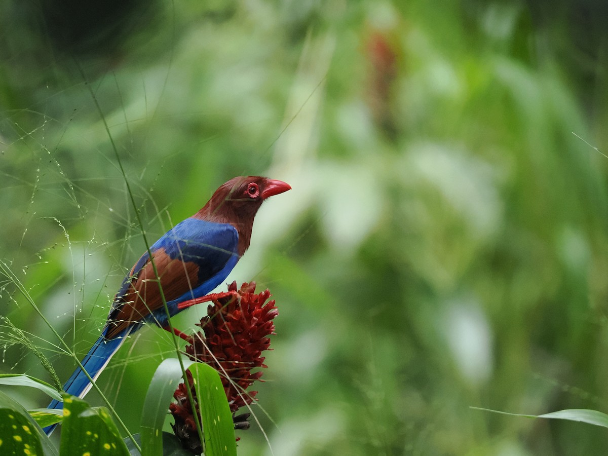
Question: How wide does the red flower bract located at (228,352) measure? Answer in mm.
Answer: 84 millimetres

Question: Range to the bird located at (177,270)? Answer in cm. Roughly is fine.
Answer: 105 centimetres

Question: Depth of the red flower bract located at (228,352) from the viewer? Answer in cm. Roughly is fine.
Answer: 94 centimetres

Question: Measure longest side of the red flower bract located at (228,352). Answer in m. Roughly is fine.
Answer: 0.17 metres

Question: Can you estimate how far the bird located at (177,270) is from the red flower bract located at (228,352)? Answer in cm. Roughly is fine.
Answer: 14 centimetres

